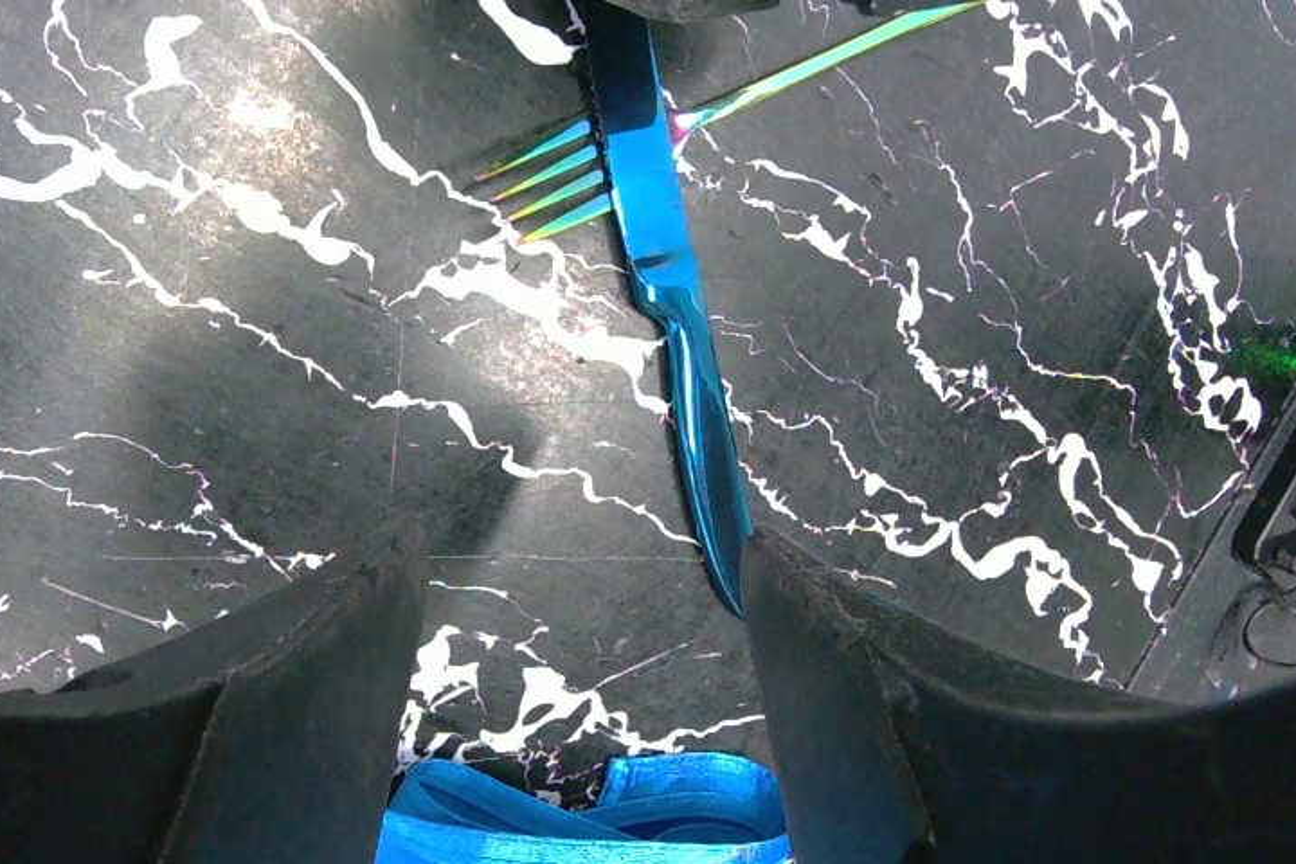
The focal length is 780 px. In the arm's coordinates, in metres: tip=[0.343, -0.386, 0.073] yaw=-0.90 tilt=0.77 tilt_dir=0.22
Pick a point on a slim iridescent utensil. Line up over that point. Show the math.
Slim iridescent utensil: pixel (571, 134)
Going straight down, the gripper lands at: (495, 466)
Gap right in the image ≈ 0.020 m
Gap up in the image ≈ 0.083 m
Image right, in the arm's axes = (cos(yaw), sin(yaw)) = (cos(-0.90), sin(-0.90)) = (0.622, -0.783)
Image up, in the arm's axes = (-sin(yaw), cos(yaw)) = (0.783, 0.622)
Move = gap right · image right + gap up · image up = 0.020 · (0.622, -0.783) + 0.083 · (0.783, 0.622) = (0.077, 0.036) m
New position = tip + move = (0.343, -0.386) + (0.077, 0.036) = (0.420, -0.350) m
Distance to move = √(0.077² + 0.036²) = 0.085 m
Already lined up (within 0.02 m)? 0.085 ≥ 0.02, so no
